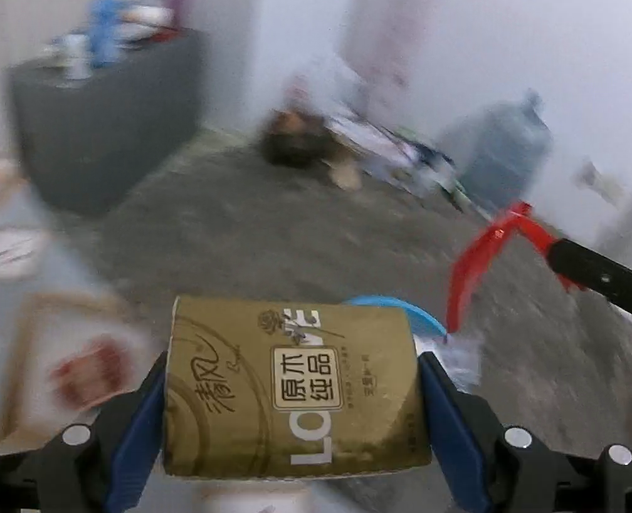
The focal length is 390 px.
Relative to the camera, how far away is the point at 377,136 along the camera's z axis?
1308mm

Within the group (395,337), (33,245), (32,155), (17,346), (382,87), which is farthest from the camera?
(382,87)

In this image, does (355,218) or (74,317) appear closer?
(74,317)

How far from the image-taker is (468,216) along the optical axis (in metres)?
1.28

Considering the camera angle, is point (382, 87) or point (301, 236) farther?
point (382, 87)

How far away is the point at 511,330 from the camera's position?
95.6 centimetres

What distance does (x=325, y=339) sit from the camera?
109 mm

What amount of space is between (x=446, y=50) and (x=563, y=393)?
1218mm

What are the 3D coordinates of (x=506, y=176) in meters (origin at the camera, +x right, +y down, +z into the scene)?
(0.664, -0.277, 1.209)

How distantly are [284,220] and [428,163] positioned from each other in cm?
59.5

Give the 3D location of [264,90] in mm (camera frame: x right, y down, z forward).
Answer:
(-173, -587, 1266)

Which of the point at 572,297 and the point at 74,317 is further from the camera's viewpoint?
the point at 572,297

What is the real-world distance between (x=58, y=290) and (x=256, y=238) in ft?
2.49

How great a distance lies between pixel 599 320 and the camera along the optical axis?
1.07m

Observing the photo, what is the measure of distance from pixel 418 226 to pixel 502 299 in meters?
0.34

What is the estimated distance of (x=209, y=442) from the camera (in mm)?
86

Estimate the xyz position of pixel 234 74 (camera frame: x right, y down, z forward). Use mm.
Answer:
(-269, -618, 1184)

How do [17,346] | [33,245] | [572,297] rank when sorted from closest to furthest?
1. [17,346]
2. [33,245]
3. [572,297]

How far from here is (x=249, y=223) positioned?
1033 mm

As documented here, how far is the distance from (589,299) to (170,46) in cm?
158.9

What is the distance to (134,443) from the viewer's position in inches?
2.82

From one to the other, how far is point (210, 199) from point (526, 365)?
3.242 feet

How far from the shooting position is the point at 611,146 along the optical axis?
3.560ft
